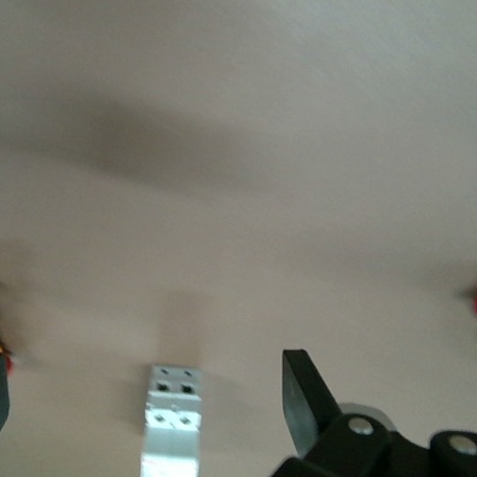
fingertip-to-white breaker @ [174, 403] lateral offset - 1 centimetre to the right
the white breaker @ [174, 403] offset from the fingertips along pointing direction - 14 centimetres
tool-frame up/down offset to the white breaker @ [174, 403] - 10 centimetres down
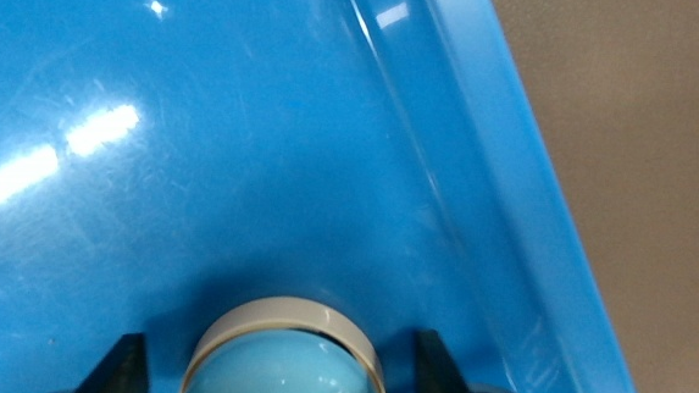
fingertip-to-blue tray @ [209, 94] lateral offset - 2 centimetres to the left
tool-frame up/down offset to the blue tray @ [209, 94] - 8 centimetres up
